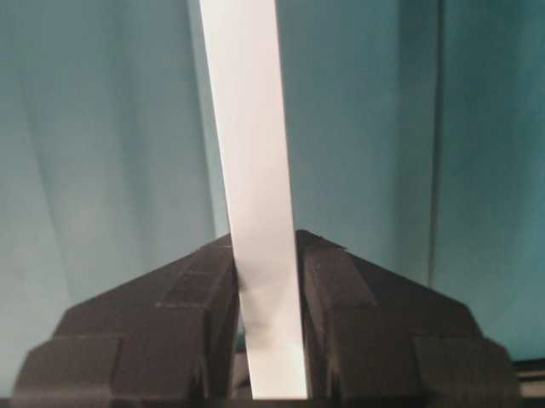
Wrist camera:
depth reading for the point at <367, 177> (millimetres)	468
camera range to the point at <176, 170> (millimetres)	468
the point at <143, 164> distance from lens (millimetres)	466
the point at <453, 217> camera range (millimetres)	479
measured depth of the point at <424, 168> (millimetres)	464
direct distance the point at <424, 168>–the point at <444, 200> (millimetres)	34
